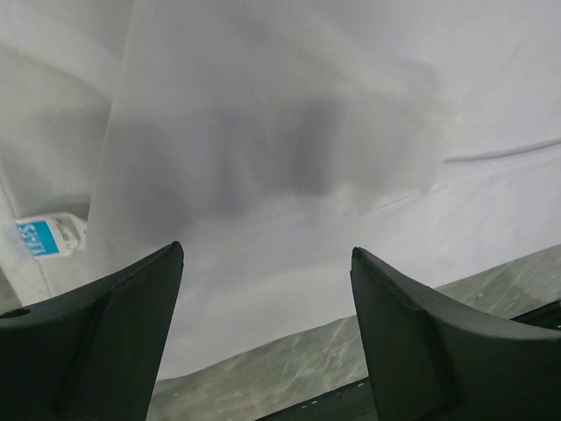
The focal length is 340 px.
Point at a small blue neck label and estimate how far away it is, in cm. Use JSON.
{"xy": [36, 232], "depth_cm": 14.4}
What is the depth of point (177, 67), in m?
0.13
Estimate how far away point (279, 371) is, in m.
0.28
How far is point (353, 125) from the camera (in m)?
0.18
